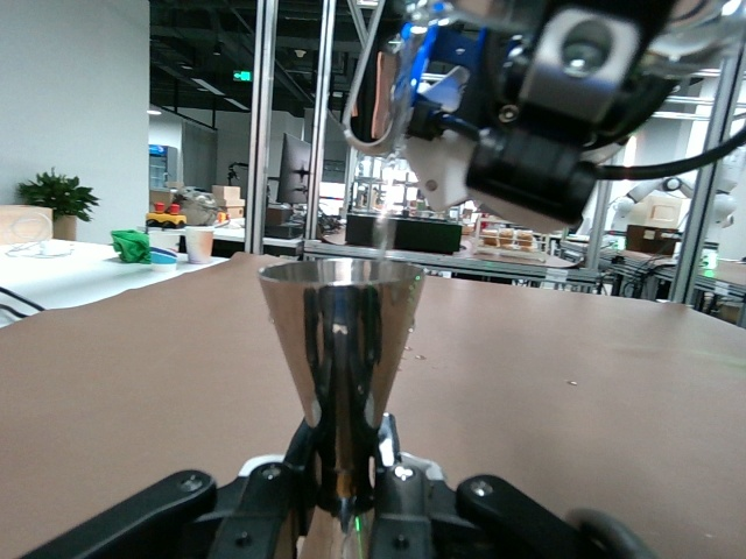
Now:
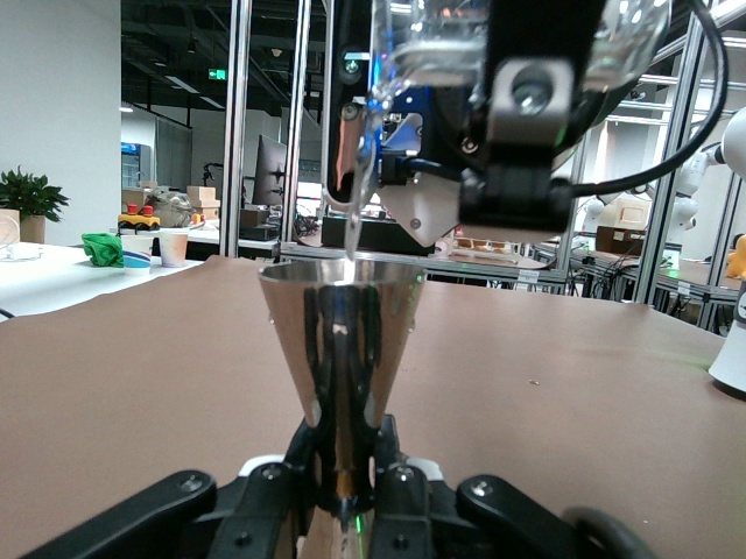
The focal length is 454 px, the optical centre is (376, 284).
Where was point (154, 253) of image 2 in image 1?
[181, 250]
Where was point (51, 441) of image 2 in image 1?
[78, 434]
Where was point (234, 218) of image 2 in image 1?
[259, 216]
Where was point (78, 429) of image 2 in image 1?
[105, 421]
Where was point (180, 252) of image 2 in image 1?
[205, 248]
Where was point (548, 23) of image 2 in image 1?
out of view
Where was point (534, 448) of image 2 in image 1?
[576, 451]
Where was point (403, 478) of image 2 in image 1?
on the gripper
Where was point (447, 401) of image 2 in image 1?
[480, 400]
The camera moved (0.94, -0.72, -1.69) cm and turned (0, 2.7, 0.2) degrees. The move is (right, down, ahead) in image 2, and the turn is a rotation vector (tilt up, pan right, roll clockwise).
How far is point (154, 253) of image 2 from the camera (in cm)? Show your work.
In image 1: (181, 250)
Lens distortion: small
With the camera's turn undone = (181, 250) rotated by (0, -2.7, -0.2) degrees = (155, 250)
Shift in y = 250 - 253 = -3 px, too small to triangulate
Depth by eye ≈ 114.6 cm
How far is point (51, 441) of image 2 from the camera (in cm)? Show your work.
In image 1: (78, 434)
Lens distortion: small
With the camera's turn undone = (78, 434) rotated by (0, -2.7, -0.2) degrees = (47, 440)
Shift in x = 47 - 51 = -4 px, too small to triangulate
Depth by eye ≈ 33.8 cm
